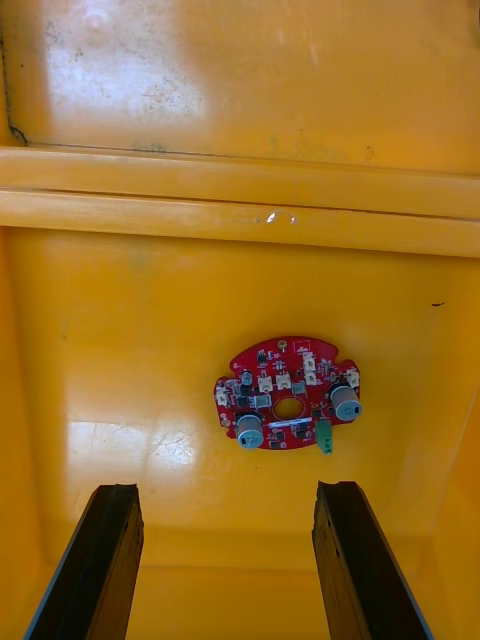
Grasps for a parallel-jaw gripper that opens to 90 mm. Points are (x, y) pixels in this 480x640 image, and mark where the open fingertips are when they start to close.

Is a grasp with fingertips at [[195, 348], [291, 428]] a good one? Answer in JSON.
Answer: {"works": false, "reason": "slips"}

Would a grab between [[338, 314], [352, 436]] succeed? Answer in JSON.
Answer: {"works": true}

